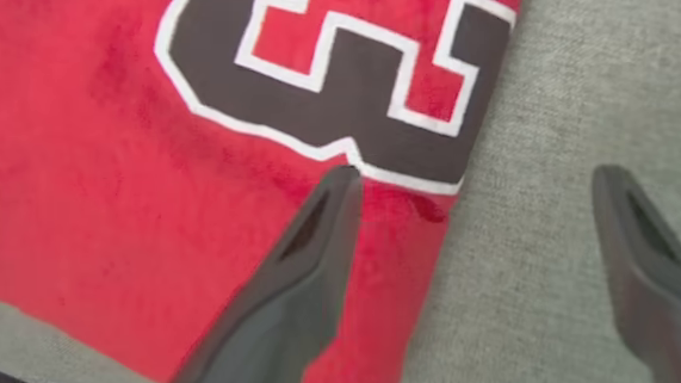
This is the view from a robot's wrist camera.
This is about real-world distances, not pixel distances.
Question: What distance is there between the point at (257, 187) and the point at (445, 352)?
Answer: 68 mm.

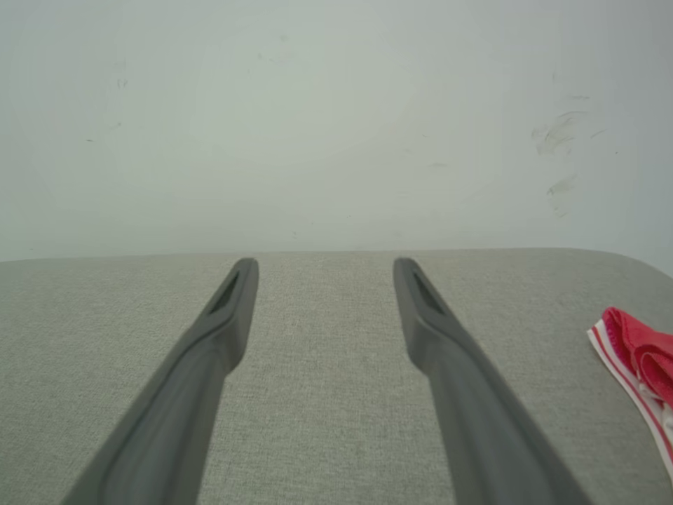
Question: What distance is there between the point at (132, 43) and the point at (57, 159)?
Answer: 296 mm.

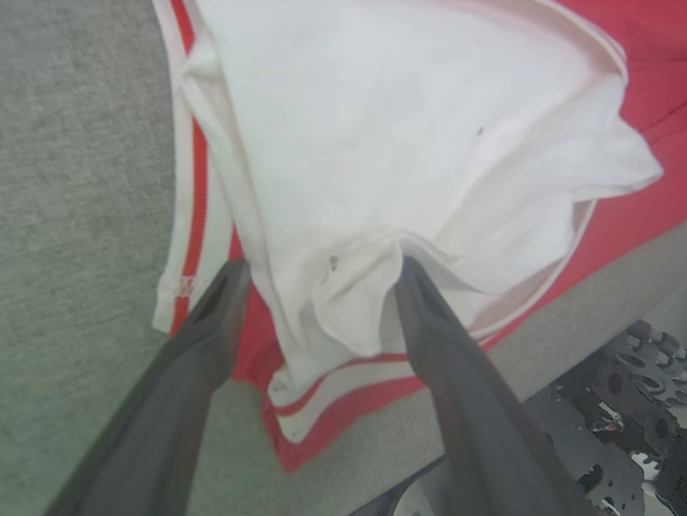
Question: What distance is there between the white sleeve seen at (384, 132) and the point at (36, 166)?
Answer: 97 mm.

